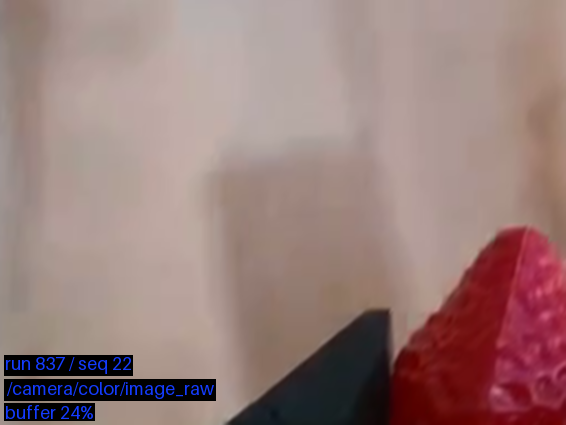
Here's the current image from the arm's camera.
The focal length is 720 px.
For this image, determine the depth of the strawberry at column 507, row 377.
8.1 centimeters.

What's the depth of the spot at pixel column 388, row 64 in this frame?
18.0 centimeters.

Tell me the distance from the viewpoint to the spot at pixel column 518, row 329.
8.3 centimeters.

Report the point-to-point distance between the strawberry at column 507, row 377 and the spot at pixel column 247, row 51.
12.5 centimeters.

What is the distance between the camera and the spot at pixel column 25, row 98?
19.0 centimeters.

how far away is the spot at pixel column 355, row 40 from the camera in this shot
18.2 centimeters.

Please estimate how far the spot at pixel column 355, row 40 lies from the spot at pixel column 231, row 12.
3.2 centimeters.

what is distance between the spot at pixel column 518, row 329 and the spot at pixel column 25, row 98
14.6 centimeters.

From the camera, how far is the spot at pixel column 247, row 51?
18.5 centimeters.

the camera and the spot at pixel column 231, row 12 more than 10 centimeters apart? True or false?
True.

